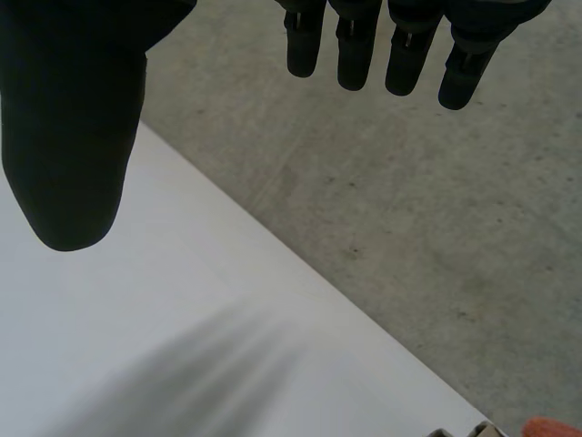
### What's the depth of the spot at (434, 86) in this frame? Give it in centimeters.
58.5 cm.

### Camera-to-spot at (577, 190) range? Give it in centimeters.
53.0 cm.

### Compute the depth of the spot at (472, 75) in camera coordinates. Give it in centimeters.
14.8 cm.

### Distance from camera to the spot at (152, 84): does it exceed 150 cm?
No.

